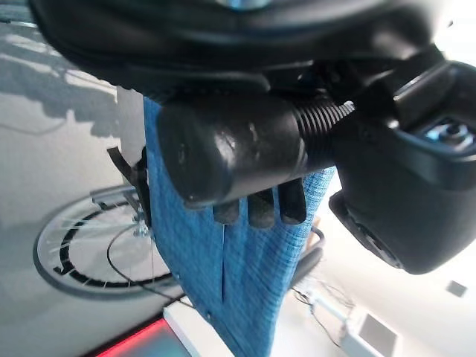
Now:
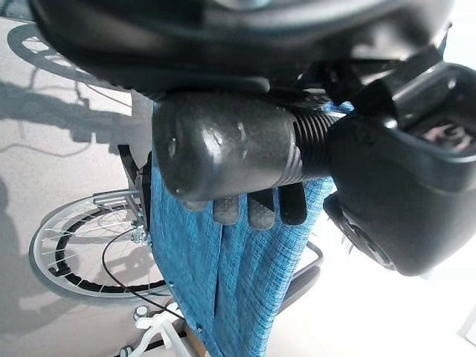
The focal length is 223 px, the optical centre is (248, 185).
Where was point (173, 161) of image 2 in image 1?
on the gripper
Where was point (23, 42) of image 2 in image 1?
hidden
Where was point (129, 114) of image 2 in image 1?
hidden
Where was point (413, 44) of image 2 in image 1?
on the gripper
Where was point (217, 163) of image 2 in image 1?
moved
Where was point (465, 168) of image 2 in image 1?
on the gripper
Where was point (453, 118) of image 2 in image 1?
on the gripper
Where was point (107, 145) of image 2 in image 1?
hidden
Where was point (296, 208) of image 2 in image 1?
moved
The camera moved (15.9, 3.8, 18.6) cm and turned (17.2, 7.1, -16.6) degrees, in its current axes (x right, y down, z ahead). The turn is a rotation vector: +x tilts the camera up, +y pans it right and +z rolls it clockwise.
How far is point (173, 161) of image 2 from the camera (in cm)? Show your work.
In image 1: it moves with the camera, so can't triangulate
Depth by eye ~ 6.0 cm
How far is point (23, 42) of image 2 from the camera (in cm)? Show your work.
In image 1: hidden, so can't triangulate
Depth by eye ~ 52.4 cm
